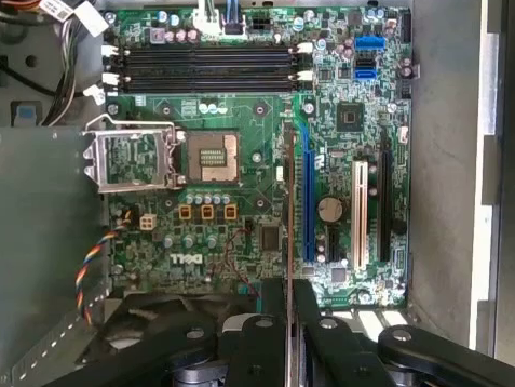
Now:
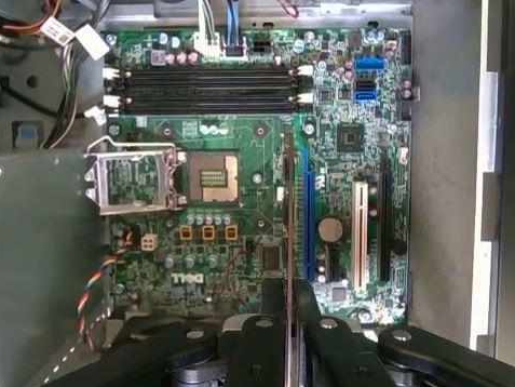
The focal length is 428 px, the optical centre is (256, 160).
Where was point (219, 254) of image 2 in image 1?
[218, 234]
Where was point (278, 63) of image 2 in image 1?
[277, 41]
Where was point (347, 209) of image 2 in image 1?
[346, 189]
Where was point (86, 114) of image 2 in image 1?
[85, 92]
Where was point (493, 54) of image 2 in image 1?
[494, 16]
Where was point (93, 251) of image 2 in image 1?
[92, 231]
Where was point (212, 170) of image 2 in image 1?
[211, 149]
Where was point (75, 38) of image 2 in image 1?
[73, 14]
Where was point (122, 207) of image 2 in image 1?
[121, 185]
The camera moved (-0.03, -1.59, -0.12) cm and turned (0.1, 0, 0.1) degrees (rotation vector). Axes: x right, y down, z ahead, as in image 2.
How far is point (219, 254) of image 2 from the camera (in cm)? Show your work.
In image 1: (218, 234)
Lens distortion: small
Corrected for the turn = (218, 234) rotated by (-0.1, 0, -0.1) degrees = (218, 235)
Shift in y = 235 - 254 = -19 px
Pixels from centre = 235 - 160 = 75 px
Depth = (focal length · move down - pixels from centre · move ahead) / shift = (428 · (-1.59) - 75 · (-0.12)) / (-19) = (-680.52 - (-9)) / (-19) = -671.52 / (-19) = 35.3 cm
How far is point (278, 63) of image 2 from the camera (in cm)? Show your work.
In image 1: (277, 41)
Lens distortion: small
Corrected for the turn = (277, 41) rotated by (-0.1, 0, -0.1) degrees = (277, 42)
Shift in y = 42 - 63 = -21 px
Pixels from centre = 42 - 160 = -118 px
Depth = (focal length · move down - pixels from centre · move ahead) / shift = (428 · (-1.59) - (-118) · (-0.12)) / (-21) = (-680.52 - 14.16) / (-21) = -694.68 / (-21) = 33.1 cm
